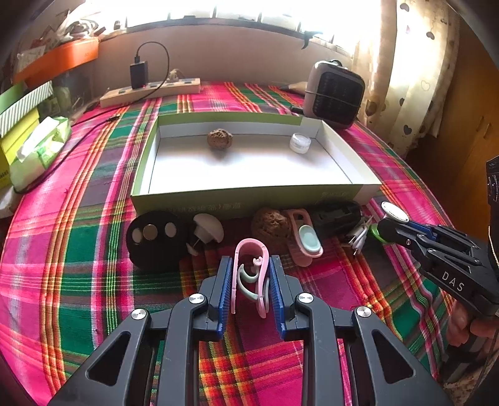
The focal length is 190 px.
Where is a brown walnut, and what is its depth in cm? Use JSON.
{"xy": [220, 140], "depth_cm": 20.5}
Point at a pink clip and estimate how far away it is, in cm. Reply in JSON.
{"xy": [304, 239], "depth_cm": 13.3}
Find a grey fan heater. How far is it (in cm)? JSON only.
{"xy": [335, 93], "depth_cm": 28.6}
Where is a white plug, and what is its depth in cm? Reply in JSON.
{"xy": [207, 231], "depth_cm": 12.7}
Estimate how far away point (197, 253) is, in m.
0.130
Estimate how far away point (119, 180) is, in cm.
17.1
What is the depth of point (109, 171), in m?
0.177
